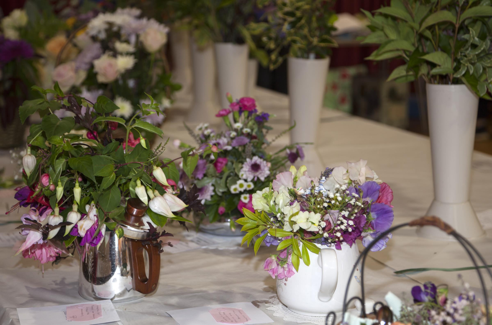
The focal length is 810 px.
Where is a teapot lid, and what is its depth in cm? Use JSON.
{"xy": [134, 220], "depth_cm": 131.2}
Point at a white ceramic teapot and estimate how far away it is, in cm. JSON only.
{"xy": [321, 282], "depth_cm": 121.5}
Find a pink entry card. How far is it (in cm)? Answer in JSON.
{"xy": [230, 315], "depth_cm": 130.0}
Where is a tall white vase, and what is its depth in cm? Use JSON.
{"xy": [452, 159], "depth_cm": 161.1}
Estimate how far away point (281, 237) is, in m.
1.258
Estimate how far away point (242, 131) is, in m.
1.616
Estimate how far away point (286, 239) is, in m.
1.242
